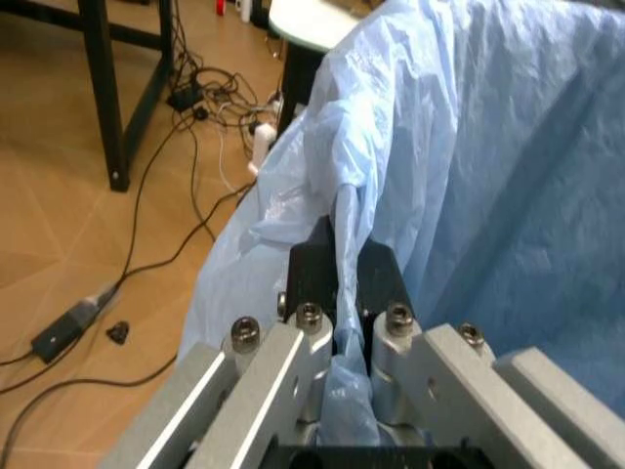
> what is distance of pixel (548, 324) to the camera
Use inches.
7.5 inches, roughly.
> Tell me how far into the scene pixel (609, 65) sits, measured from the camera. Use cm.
Pixel (609, 65) sits about 14.9 centimeters away.
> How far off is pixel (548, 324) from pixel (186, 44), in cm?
Around 209.5 centimeters.
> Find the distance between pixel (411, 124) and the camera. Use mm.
I'd say 142 millimeters.
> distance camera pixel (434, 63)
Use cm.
About 13.9 centimeters.
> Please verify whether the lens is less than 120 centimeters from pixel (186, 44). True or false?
False.
